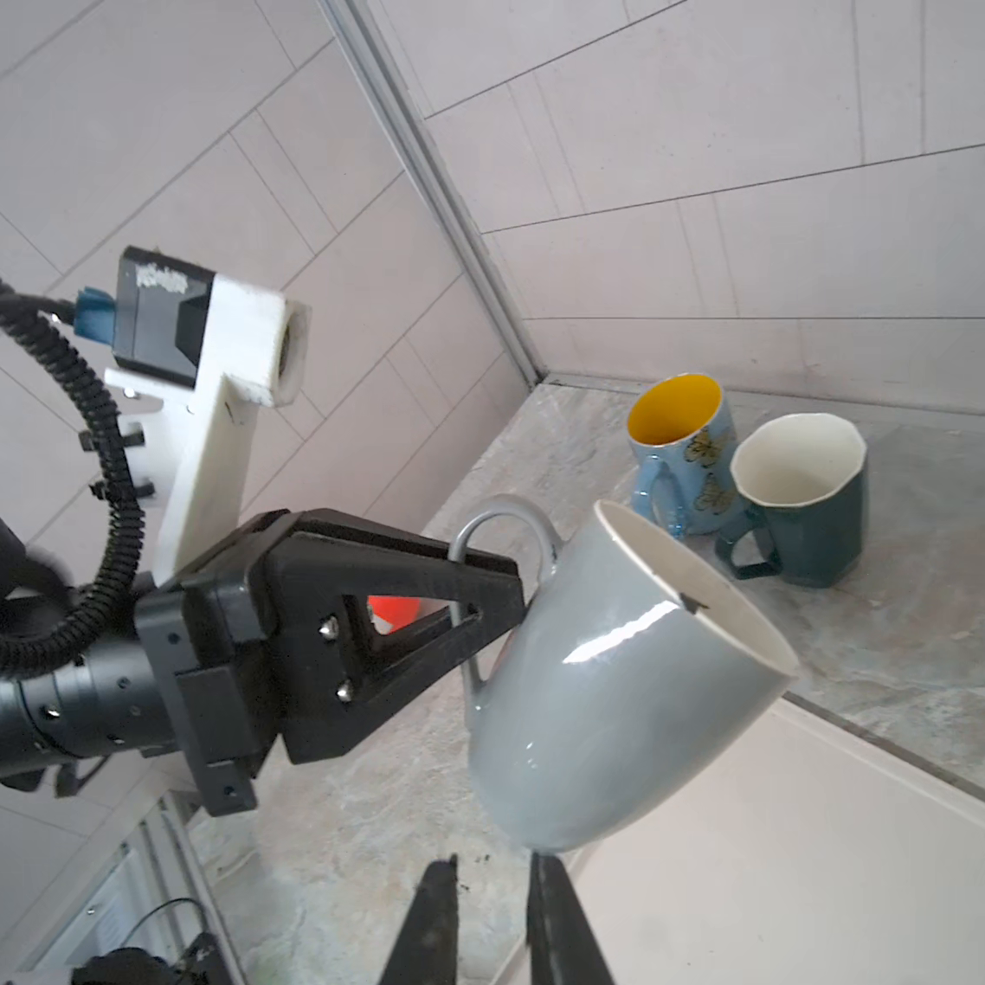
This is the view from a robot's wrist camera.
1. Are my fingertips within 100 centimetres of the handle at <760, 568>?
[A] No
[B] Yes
[B] Yes
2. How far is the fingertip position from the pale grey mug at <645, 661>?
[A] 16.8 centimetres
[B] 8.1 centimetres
[B] 8.1 centimetres
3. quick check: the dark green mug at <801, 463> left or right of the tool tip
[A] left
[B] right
[B] right
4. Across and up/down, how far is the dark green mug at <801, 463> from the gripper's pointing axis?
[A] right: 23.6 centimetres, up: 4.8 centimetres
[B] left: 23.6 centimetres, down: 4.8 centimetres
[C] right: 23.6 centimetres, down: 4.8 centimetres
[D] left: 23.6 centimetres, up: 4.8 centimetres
[C] right: 23.6 centimetres, down: 4.8 centimetres
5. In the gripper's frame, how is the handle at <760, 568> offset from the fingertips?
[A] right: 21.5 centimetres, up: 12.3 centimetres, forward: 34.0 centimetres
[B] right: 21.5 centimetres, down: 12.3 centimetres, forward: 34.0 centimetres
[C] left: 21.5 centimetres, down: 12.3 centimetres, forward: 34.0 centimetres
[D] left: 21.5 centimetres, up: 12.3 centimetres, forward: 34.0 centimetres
[B] right: 21.5 centimetres, down: 12.3 centimetres, forward: 34.0 centimetres
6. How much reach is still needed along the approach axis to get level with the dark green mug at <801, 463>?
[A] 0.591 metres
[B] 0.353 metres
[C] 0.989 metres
[B] 0.353 metres
